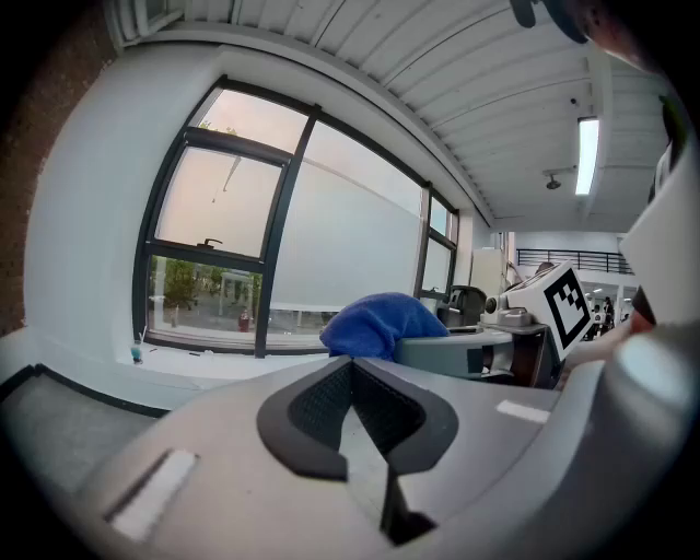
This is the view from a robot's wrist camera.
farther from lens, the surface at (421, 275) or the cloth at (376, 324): The surface at (421, 275)
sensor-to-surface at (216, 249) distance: 0.93 metres
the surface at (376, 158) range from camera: 1.63 metres
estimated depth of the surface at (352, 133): 1.41 metres
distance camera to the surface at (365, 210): 1.59 metres
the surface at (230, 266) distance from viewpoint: 0.98 metres
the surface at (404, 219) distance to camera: 1.91 metres
